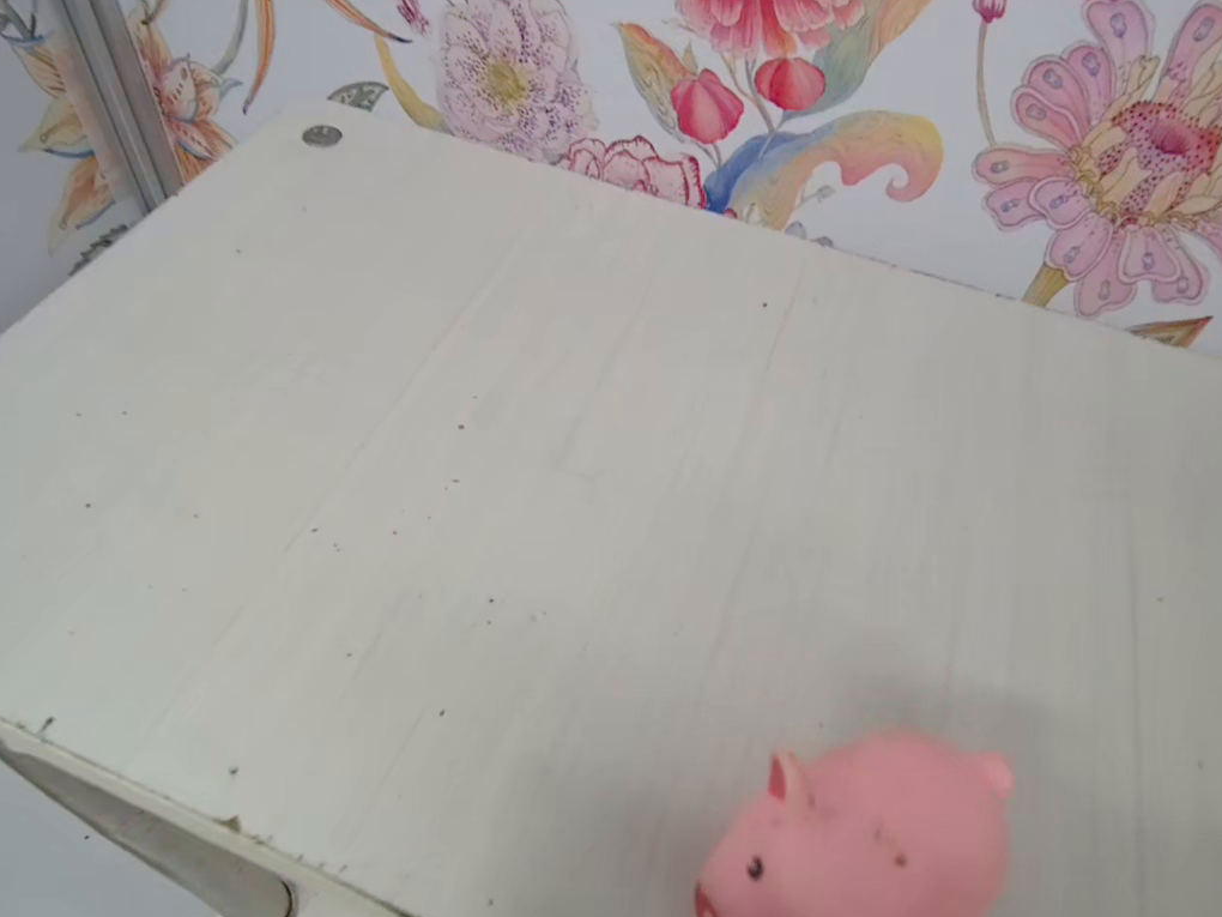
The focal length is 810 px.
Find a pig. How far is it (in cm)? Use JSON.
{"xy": [860, 861], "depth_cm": 11.3}
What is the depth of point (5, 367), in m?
0.19
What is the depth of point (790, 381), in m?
0.20
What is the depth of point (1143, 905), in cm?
13.5
